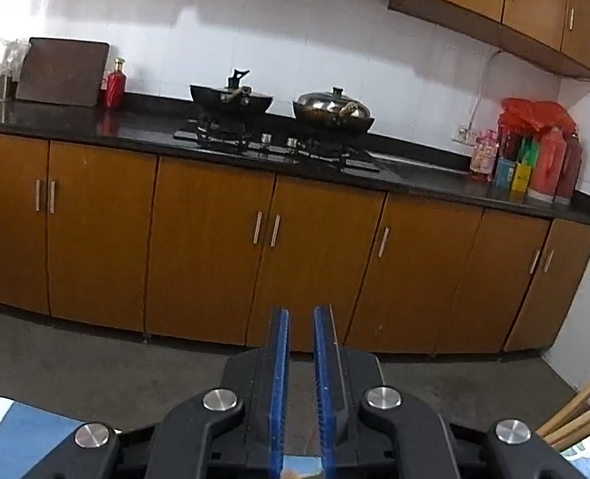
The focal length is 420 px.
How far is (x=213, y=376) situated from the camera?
55.58 inches

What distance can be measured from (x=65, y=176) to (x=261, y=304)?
81.1 centimetres

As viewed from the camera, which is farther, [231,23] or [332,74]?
[332,74]

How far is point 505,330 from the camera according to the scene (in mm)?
1709

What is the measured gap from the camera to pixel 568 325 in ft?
5.70

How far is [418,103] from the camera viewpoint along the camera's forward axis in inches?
72.93

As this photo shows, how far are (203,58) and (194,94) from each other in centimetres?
35.6

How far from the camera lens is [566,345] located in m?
1.73

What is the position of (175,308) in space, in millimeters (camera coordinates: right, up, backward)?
(-424, -248, -1432)

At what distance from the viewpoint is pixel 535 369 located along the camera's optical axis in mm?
1762

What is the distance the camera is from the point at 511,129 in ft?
6.00

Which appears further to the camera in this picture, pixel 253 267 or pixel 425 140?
pixel 425 140

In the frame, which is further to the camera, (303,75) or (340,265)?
(303,75)

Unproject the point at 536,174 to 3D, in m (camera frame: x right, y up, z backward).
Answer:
(1.146, 0.296, -1.724)

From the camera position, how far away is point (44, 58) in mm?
1474

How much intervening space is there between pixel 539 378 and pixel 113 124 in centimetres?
215.2

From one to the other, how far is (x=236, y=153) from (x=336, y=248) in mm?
466
